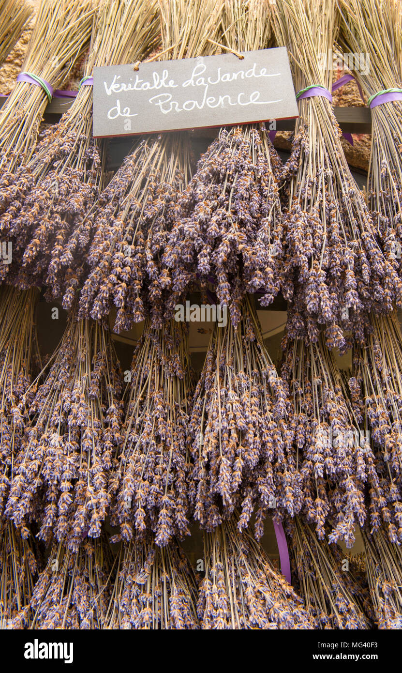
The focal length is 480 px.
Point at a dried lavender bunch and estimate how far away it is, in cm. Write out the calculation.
Position in the image: (70, 438)
Endpoints: (48, 540), (92, 322)
Span in the image = √((92 − 48)² + (540 − 322)²) = 222 px
Real span ≈ 24.7 cm
Distance from the camera = focal length × real span ÷ span in the image = 480 × 24.7 ÷ 222 = 53.4 cm
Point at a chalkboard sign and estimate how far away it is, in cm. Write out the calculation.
Position in the image: (192, 93)
Endpoints: (93, 103), (291, 81)
Span in the image = √((291 − 93)² + (103 − 81)²) = 199 px
Real span ≈ 23.6 cm
Distance from the camera = focal length × real span ÷ span in the image = 480 × 23.6 ÷ 199 = 56.9 cm
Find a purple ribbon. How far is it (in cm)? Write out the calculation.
Position in the image: (283, 551)
Endpoints: (275, 521), (289, 583)
Span in the image = √((289 − 275)² + (583 − 521)²) = 64 px
Real span ≈ 7.2 cm
Distance from the camera = focal length × real span ÷ span in the image = 480 × 7.2 ÷ 64 = 54.0 cm
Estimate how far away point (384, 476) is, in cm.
54.0
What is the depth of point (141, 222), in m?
0.527
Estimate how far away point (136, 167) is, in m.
0.564
